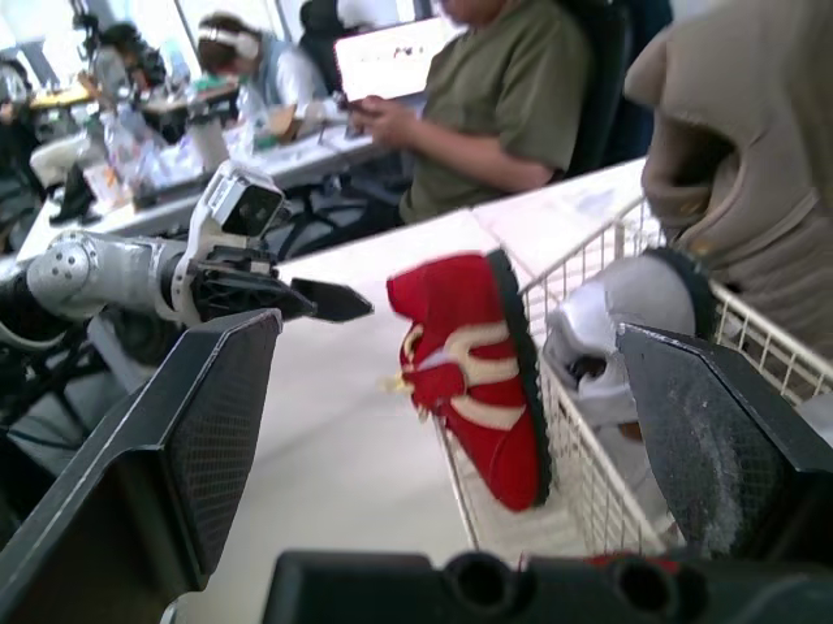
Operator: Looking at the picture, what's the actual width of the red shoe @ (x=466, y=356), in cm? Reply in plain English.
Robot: The red shoe @ (x=466, y=356) is roughly 6.5cm across.
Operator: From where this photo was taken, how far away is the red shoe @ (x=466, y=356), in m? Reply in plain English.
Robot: From the lens, the red shoe @ (x=466, y=356) is about 0.254m away.
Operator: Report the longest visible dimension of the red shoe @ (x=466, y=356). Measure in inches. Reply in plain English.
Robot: In the real world, the longest dimension of the red shoe @ (x=466, y=356) is about 4.9in.
